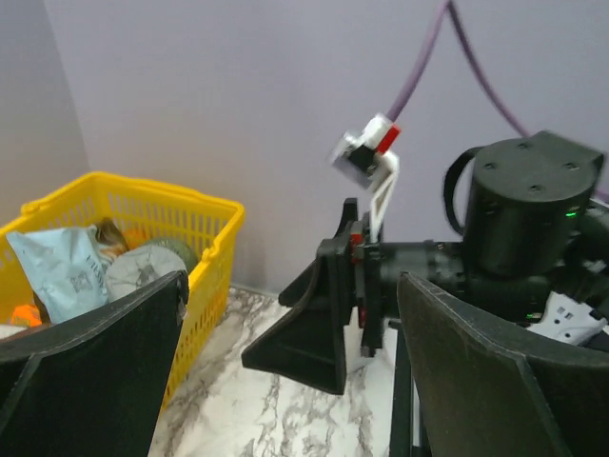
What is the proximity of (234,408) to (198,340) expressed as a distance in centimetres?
12.9

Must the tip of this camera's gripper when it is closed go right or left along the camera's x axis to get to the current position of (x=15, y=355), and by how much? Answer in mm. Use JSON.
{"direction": "left", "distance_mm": 49}

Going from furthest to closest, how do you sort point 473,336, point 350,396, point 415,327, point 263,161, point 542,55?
point 263,161 > point 350,396 > point 542,55 > point 415,327 > point 473,336

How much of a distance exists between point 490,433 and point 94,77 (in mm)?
826

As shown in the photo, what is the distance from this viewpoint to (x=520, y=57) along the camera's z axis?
50.4cm

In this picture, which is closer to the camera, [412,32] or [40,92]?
[412,32]

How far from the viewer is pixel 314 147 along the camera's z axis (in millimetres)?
664

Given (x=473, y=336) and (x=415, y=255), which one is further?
(x=415, y=255)

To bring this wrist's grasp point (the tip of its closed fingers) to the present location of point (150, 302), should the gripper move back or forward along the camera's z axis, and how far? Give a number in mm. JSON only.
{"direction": "back", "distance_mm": 33}

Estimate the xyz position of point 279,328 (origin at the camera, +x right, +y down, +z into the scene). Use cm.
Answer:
(-1.9, 6.5, 25.4)

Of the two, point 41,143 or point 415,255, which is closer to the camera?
point 415,255

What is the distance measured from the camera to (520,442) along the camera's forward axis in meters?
0.067

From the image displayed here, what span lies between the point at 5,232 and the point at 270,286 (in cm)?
50.9

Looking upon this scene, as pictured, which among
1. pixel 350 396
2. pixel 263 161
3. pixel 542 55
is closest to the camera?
pixel 542 55

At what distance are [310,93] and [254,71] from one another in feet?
0.328

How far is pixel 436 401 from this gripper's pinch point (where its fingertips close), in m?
0.068

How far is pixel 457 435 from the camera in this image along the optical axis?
9.1 cm

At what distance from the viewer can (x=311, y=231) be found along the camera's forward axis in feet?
2.518

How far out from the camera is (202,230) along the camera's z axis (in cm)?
70.6

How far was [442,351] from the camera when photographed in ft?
0.328

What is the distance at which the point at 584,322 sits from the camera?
434mm

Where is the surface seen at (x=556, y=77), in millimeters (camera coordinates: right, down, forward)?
(343, -214, 507)

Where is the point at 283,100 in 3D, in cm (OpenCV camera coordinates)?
(-4.1, -22.4, 63.0)

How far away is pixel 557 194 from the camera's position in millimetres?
179

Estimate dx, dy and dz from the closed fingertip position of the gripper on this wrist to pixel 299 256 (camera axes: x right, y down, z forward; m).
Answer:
(-0.011, 0.032, 0.664)

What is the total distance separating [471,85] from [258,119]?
0.349 m

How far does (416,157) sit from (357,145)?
0.415 meters
